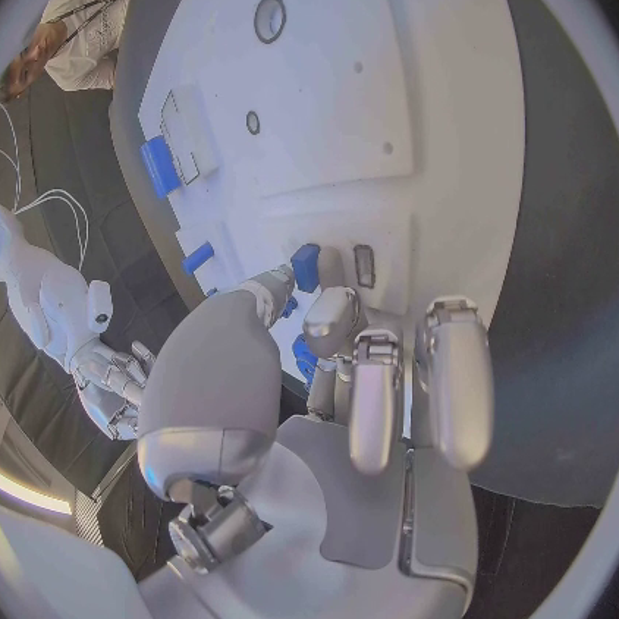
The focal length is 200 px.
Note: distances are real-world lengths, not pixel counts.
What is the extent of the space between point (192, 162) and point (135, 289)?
107.7 centimetres

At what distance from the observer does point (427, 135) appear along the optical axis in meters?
0.064

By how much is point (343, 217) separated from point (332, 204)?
1.1 cm

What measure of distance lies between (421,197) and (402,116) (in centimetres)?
3.2

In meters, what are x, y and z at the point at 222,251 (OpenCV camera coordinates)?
(-0.096, -0.051, 0.203)

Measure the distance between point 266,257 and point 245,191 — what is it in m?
0.050

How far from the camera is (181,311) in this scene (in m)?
1.130

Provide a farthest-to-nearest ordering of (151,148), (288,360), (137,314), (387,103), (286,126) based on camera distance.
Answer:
1. (137,314)
2. (288,360)
3. (151,148)
4. (286,126)
5. (387,103)

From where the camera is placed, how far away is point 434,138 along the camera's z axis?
2.48 inches

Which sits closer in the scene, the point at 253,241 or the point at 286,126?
the point at 286,126

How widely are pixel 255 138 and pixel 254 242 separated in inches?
3.16

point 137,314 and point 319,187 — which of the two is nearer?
point 319,187

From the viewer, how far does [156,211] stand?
34.0 centimetres

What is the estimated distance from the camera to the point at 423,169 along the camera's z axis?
2.89 inches

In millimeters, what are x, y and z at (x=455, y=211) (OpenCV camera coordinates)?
(68, -36, 74)

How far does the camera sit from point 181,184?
0.197 meters

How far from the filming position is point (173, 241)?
35.9 cm

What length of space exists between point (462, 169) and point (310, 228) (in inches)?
3.53

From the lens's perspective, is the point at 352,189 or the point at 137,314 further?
the point at 137,314

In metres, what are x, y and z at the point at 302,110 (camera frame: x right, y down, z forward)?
(-0.003, -0.080, 0.081)

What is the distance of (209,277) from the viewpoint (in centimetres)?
26.9

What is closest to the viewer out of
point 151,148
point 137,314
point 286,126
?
point 286,126

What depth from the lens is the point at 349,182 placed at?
0.098 meters
